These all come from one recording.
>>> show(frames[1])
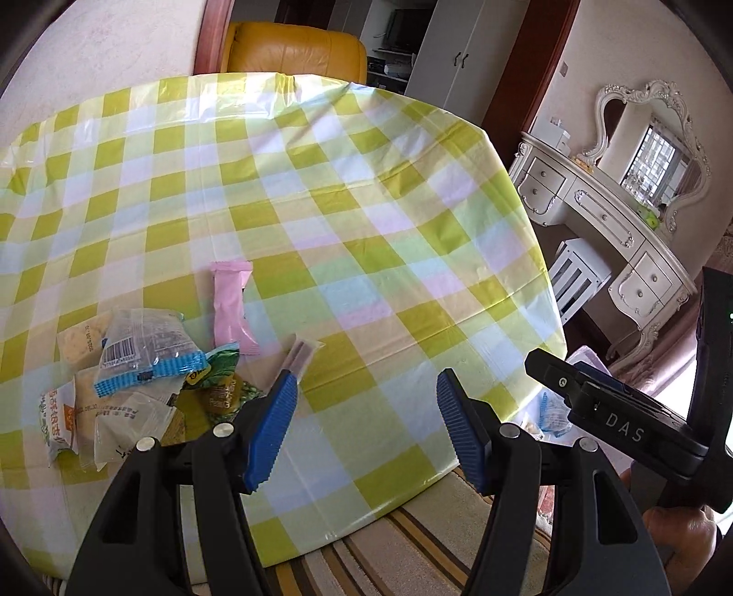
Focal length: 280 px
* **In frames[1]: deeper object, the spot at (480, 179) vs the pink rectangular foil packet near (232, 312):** spot at (480, 179)
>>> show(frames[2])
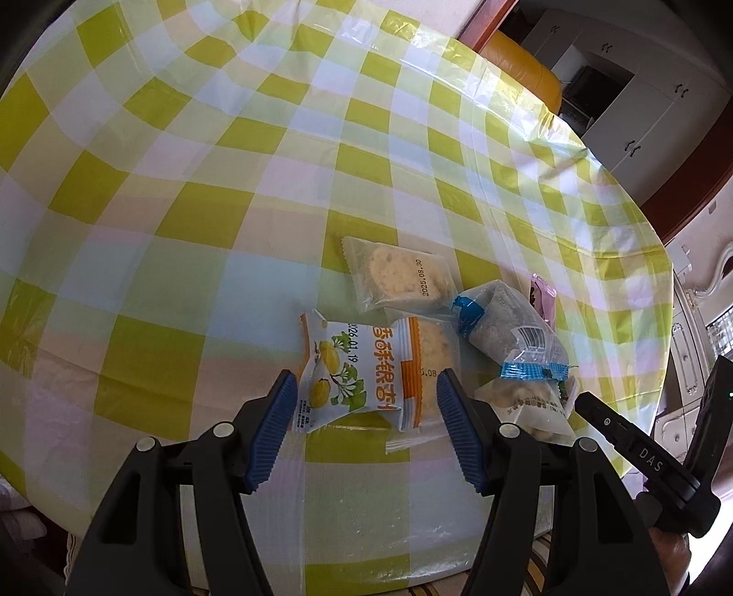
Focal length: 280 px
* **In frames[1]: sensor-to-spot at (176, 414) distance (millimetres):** 118
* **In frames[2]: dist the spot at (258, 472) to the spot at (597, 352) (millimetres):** 401
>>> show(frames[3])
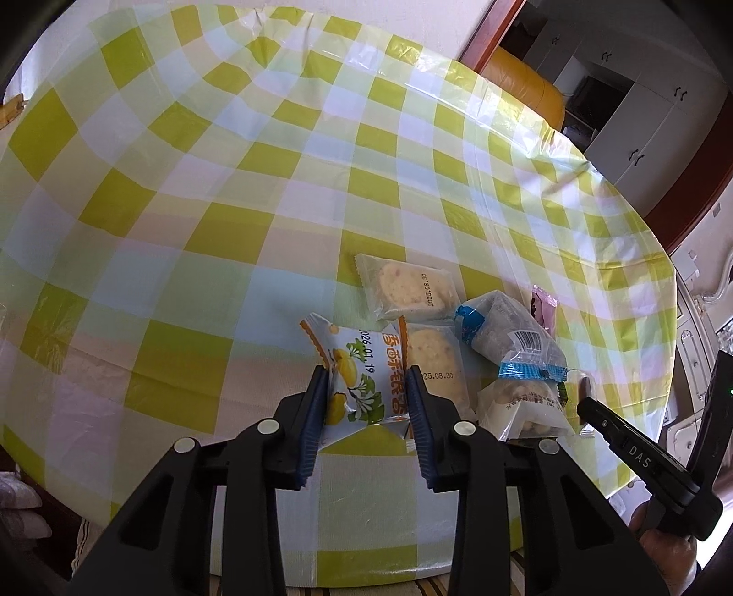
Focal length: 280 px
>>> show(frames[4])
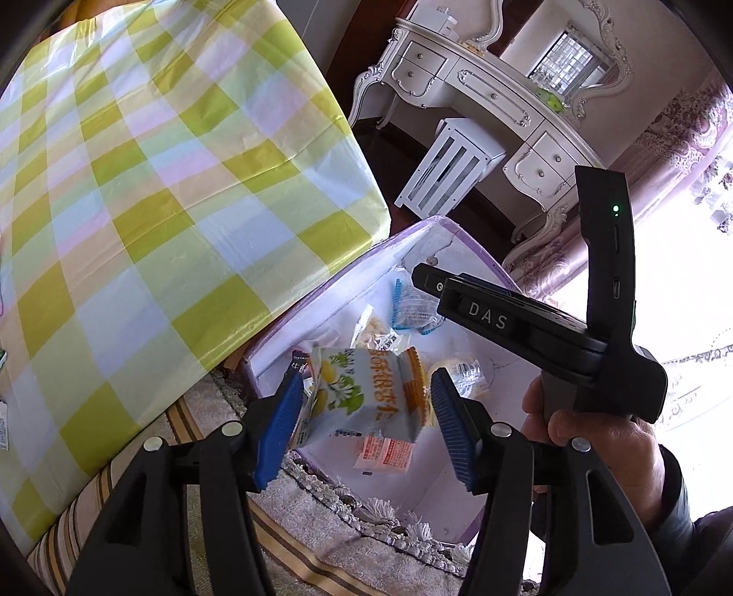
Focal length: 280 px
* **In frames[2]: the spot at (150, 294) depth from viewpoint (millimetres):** 122
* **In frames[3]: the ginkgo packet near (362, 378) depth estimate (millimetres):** 110
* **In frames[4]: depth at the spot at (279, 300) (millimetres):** 182
